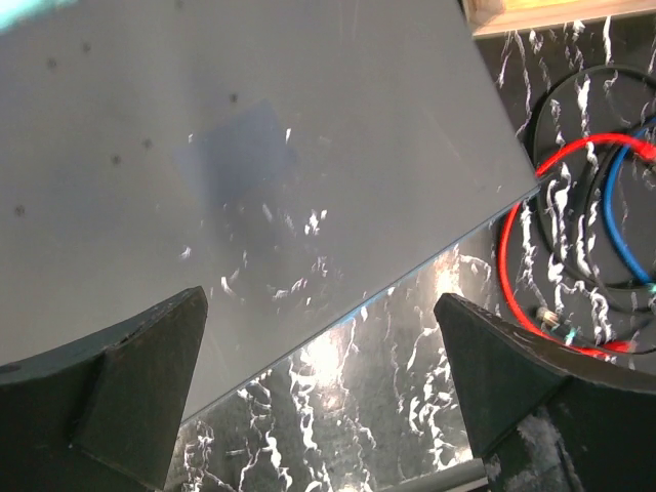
Measured from the camera, the farther of the surface at [533, 163] and the surface at [549, 438] is the surface at [533, 163].
The surface at [533, 163] lies at a distance from the surface at [229, 22] of about 31.0 centimetres.
Relative to the camera, the surface at [229, 22] sits at a depth of 27.9 centimetres.
The distance from the camera to the surface at [417, 293] comes out to 38.1 centimetres.
Along the camera's viewing axis, the surface at [26, 77] is 25.2 centimetres out.
Looking through the camera, the surface at [337, 101] is about 30.3 centimetres away.
